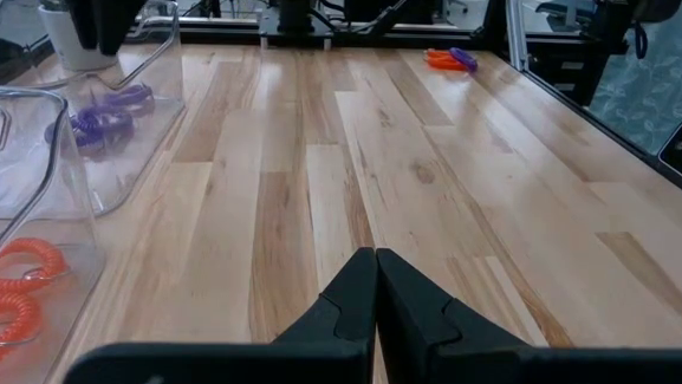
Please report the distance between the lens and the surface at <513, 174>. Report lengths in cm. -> 36.9 centimeters.
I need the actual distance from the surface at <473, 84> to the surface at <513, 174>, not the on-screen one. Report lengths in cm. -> 24.4 centimeters.
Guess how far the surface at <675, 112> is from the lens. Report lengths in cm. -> 165.6 centimeters.
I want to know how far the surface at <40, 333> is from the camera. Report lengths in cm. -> 21.2 centimeters.
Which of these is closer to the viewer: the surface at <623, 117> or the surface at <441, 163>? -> The surface at <441, 163>.
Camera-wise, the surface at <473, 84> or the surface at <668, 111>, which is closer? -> The surface at <473, 84>.
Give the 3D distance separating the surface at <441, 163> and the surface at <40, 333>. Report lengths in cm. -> 33.4 centimeters.
